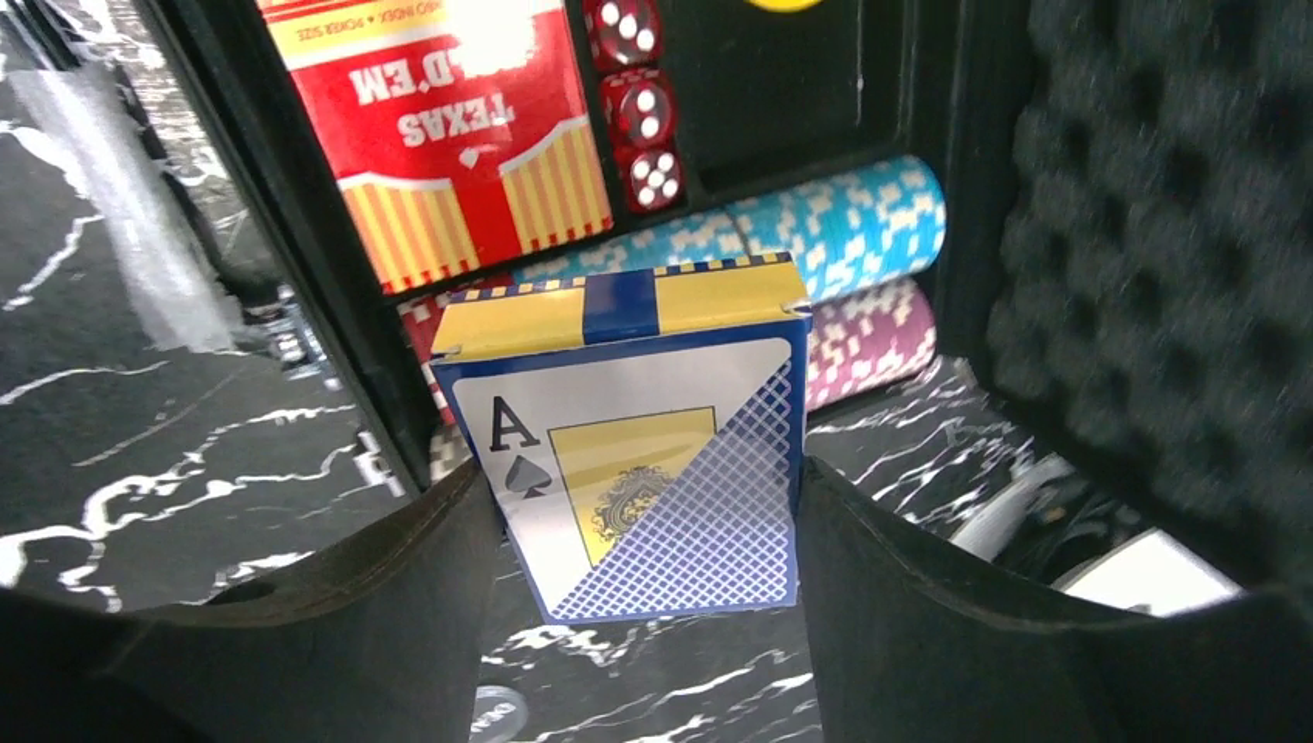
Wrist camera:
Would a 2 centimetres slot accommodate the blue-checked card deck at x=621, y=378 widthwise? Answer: No
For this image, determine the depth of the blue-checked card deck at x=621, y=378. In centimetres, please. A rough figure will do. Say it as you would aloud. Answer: Eleven centimetres
